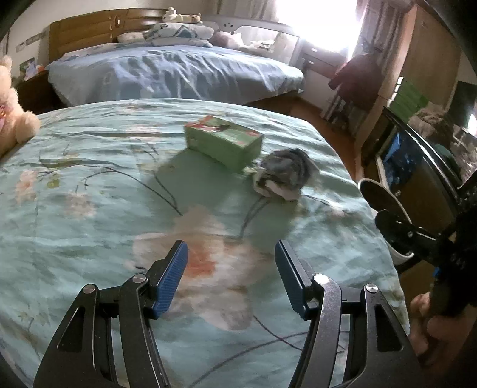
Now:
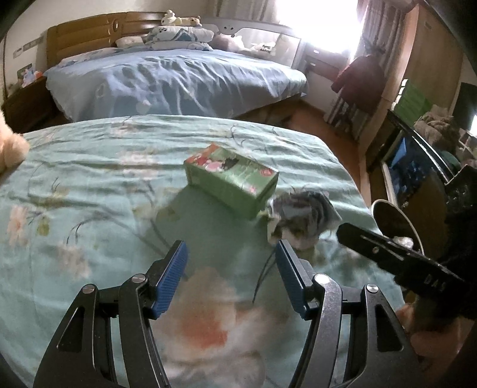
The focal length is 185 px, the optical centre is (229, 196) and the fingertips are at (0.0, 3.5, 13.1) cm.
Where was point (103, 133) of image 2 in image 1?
[111, 111]
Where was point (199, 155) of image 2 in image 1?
[197, 122]
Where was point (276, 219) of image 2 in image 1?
[261, 170]
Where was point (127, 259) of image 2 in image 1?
[130, 200]
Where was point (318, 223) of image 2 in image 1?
[299, 175]
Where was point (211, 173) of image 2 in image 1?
[206, 133]
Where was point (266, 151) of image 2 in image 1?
[256, 127]
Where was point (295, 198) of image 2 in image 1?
[278, 156]
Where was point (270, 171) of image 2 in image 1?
[256, 132]
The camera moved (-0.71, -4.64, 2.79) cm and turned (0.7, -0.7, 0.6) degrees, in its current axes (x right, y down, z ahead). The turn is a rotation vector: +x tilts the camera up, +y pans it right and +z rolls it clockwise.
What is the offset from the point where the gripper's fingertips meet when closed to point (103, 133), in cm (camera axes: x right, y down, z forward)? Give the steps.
Same point in image 1: (111, 111)
Lens distortion: too large to triangulate
Depth ≈ 23.8 cm
Right of the camera ≈ -20.6 cm
Down from the camera ≈ -10.2 cm
Offset = (right, down, depth) - fingertips = (-20.6, -10.2, 23.8) - (0.0, 3.5, 13.1) = (-20.6, -13.7, 10.7) cm
Would the fingertips close on that exact spot? no
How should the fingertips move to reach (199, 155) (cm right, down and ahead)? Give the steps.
Same point in image 1: (197, 122)
Lens distortion: too large to triangulate
Depth ≈ 19.0 cm
Right of the camera ≈ -3.1 cm
Down from the camera ≈ -4.4 cm
Offset = (right, down, depth) - fingertips = (-3.1, -4.4, 19.0) - (0.0, 3.5, 13.1) = (-3.1, -7.9, 5.9) cm
Would the fingertips close on that exact spot? no
